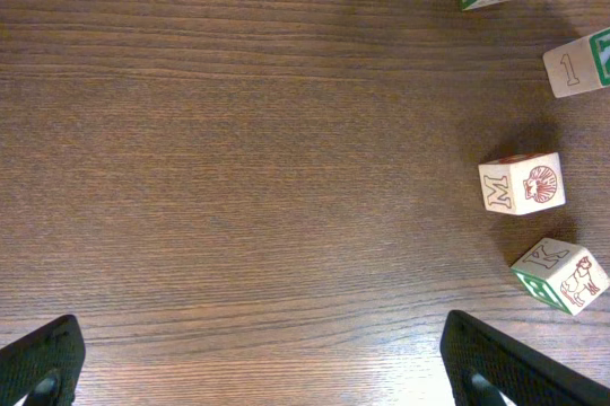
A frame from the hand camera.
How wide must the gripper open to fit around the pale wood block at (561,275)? 0.042 m
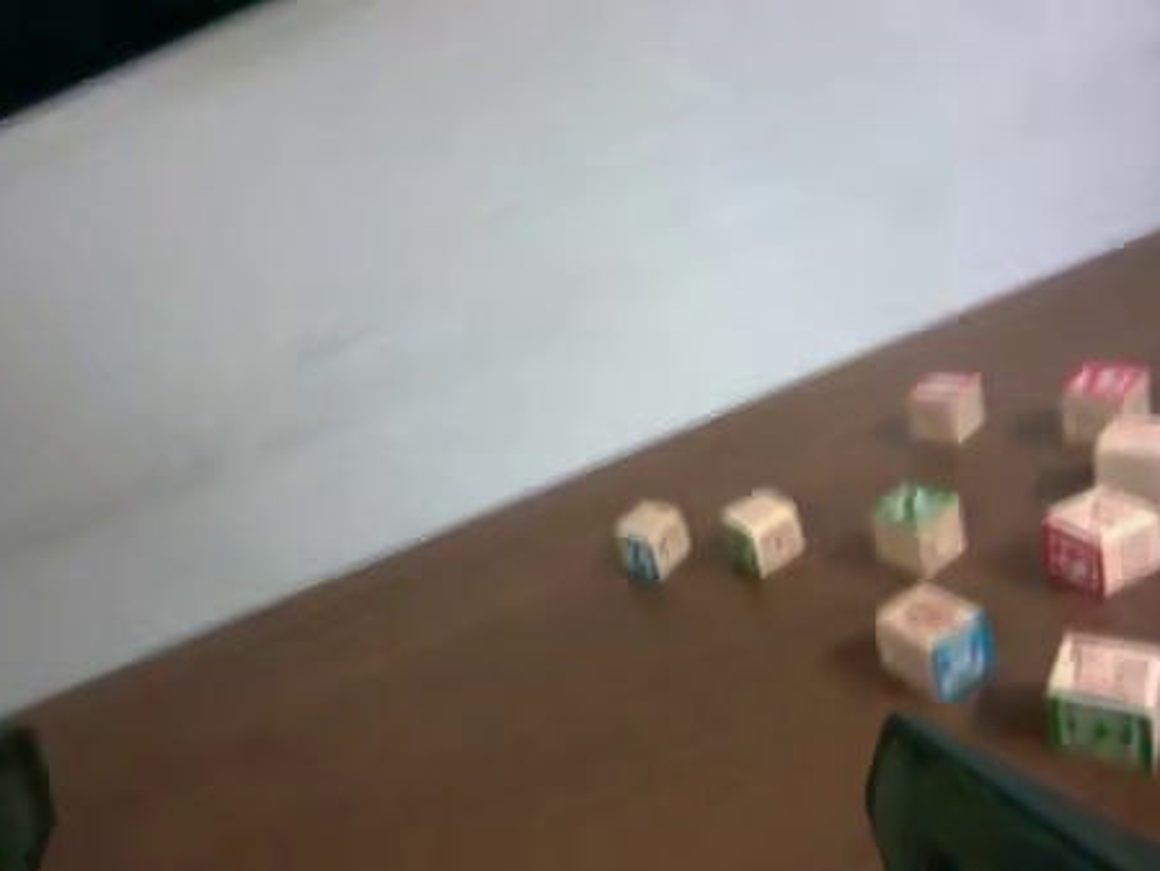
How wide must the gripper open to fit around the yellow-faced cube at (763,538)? 0.041 m
